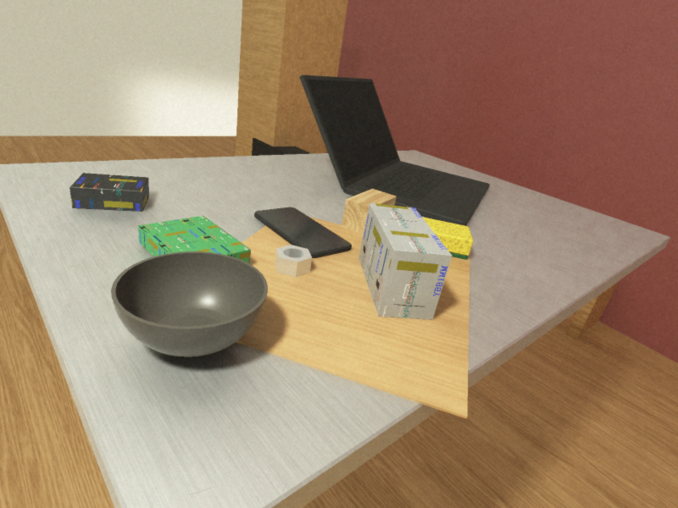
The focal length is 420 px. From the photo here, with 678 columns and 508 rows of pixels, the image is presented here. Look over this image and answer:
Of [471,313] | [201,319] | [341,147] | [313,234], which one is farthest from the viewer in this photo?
[341,147]

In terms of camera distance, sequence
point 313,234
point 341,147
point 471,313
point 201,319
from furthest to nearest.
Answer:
point 341,147
point 313,234
point 471,313
point 201,319

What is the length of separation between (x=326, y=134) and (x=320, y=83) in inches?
4.34

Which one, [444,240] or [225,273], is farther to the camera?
[444,240]

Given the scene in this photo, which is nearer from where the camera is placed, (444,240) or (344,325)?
(344,325)

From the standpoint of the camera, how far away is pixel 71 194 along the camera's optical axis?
1.794 ft

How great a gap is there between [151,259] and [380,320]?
0.737 feet

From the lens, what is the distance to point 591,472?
1.400m

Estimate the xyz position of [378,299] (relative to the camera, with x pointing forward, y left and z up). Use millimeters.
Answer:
(435, -41, -48)

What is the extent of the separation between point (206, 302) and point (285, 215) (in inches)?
10.18

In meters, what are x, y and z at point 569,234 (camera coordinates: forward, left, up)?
(0.788, -0.436, 0.036)

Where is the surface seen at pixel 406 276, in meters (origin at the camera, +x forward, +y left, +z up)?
(0.412, -0.067, -0.022)

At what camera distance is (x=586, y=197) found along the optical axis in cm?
231.6

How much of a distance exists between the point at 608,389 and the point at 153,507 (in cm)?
208.9

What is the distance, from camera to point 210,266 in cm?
39.3

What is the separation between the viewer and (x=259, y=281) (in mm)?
368

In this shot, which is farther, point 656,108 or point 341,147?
point 656,108

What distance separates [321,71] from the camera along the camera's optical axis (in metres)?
2.414

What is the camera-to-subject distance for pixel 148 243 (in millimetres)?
470

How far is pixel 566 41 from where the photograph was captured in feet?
7.468

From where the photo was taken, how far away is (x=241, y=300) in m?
0.383

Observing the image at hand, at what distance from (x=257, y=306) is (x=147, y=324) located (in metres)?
0.078

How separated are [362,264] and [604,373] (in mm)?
1914
